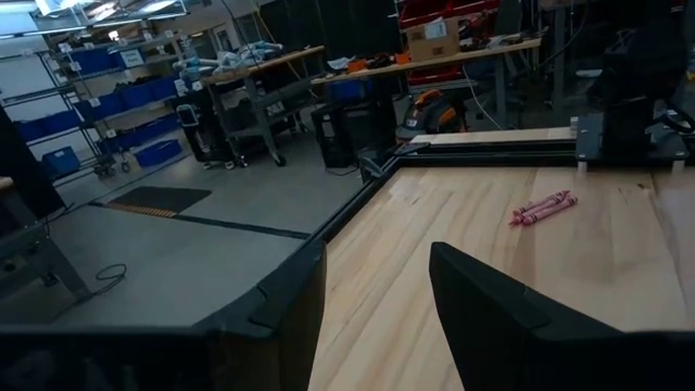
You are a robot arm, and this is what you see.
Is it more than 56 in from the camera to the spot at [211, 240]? Yes.
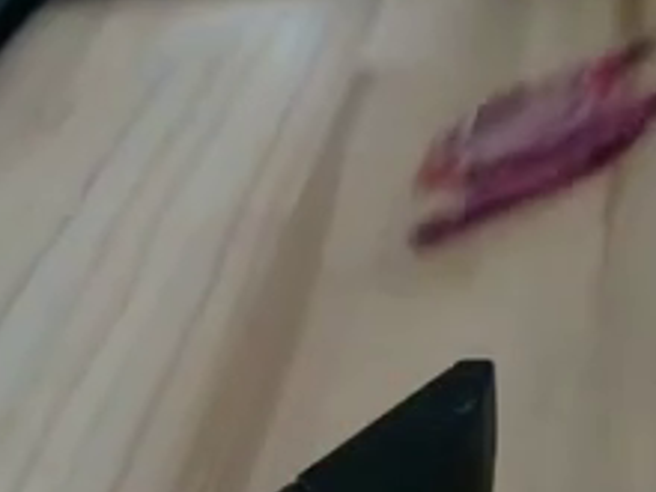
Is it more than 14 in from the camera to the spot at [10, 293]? Yes.
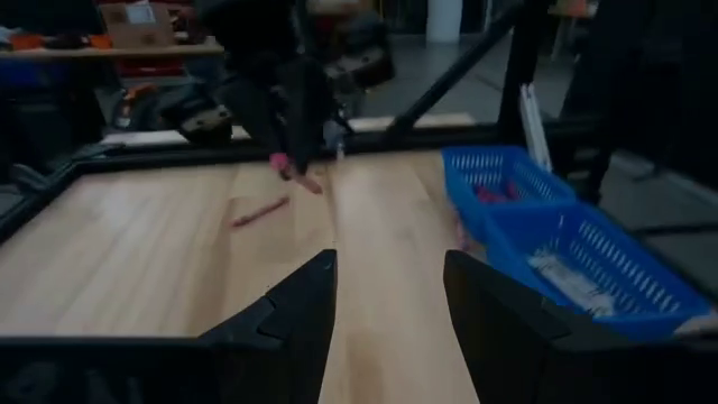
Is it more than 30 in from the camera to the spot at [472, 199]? No.
